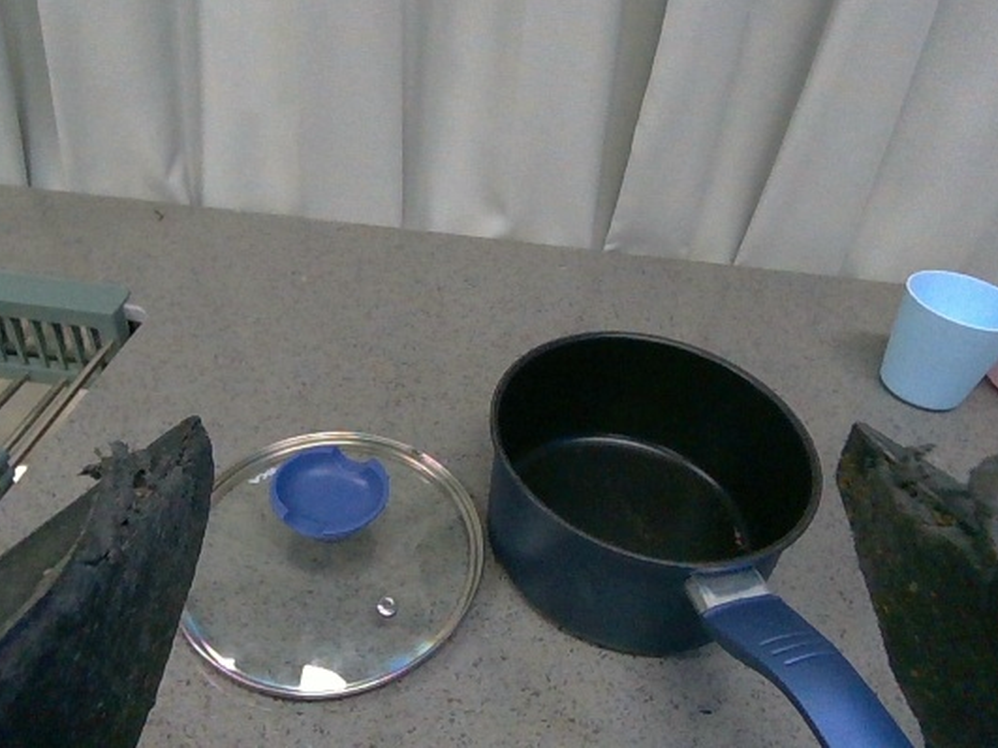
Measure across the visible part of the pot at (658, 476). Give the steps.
Physical span ~ 15.2 cm
Opposite edges: (664, 655), (776, 397)
Span in pixels = sqrt((776 - 664)**2 + (655 - 397)**2) = 281 px
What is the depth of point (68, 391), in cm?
56.3
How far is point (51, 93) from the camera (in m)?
0.733
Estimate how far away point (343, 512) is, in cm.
37.8
